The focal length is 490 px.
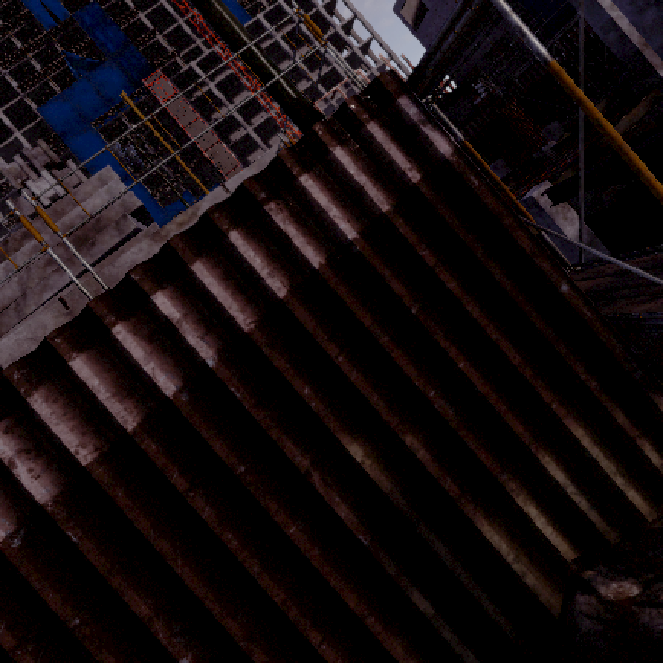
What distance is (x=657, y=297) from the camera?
6055 millimetres

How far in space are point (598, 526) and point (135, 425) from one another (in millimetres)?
5089

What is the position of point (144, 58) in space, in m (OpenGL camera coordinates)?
(-26.26, 38.22, -63.77)

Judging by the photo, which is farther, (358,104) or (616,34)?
(616,34)

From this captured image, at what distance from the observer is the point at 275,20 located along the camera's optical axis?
6911cm

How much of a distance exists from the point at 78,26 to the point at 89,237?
76828 millimetres

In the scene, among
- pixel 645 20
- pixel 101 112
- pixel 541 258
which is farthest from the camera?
pixel 101 112

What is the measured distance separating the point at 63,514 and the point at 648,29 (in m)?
9.73

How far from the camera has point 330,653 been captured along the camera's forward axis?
204 inches

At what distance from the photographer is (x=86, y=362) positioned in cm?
478

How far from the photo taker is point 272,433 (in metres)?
5.10

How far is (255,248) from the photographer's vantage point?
202 inches

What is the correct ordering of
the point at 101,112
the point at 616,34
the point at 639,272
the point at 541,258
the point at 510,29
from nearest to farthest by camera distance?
the point at 639,272 → the point at 541,258 → the point at 616,34 → the point at 510,29 → the point at 101,112

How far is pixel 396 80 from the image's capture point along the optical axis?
5516mm

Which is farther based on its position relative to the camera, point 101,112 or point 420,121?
point 101,112

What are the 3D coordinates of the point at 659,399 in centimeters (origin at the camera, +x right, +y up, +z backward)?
(377, -75, -594)

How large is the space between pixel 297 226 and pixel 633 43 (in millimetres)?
12412

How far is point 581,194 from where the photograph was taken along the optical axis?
731cm

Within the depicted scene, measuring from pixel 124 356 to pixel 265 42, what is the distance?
7785 cm

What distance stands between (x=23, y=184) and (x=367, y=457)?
22.9ft

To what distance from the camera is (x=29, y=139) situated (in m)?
65.1

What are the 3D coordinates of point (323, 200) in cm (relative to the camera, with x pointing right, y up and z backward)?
(-10, 144, -522)

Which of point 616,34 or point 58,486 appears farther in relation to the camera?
point 616,34
